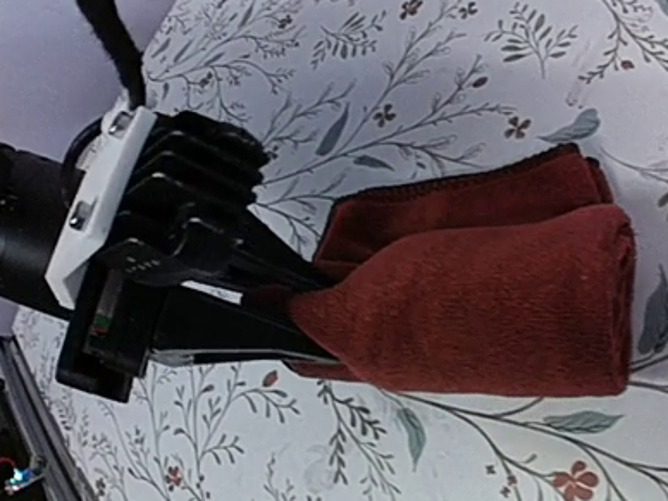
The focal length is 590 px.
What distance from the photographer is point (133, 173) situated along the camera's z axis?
0.12 metres

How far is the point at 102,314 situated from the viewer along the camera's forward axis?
0.18 meters

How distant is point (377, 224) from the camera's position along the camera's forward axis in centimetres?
26.2

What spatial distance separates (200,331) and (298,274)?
0.04 meters

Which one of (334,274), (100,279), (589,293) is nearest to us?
(589,293)

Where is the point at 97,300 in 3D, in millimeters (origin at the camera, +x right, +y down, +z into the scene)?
(-77, 16, 180)

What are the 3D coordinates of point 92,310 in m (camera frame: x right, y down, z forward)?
(-0.078, 0.019, 0.179)

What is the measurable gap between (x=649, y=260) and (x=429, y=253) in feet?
0.27

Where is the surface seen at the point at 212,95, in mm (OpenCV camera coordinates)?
(-99, -123, 454)

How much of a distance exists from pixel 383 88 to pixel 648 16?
14.9 cm

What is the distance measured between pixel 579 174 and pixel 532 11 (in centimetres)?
11.3

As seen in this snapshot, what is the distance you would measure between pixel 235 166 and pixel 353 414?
15.8 centimetres

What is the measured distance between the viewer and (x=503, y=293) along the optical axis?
0.544 feet

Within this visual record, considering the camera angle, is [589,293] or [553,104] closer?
[589,293]

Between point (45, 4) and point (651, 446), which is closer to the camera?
point (651, 446)

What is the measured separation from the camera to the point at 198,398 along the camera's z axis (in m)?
0.33

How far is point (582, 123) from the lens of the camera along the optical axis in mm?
227

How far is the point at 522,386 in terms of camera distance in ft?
0.55

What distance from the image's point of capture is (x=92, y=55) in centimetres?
64.8

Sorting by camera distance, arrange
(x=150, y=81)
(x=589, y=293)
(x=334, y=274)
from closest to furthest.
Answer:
(x=589, y=293) → (x=334, y=274) → (x=150, y=81)

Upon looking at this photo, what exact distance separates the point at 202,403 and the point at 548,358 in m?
0.22

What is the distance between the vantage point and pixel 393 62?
1.057ft

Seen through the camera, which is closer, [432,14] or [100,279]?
[100,279]
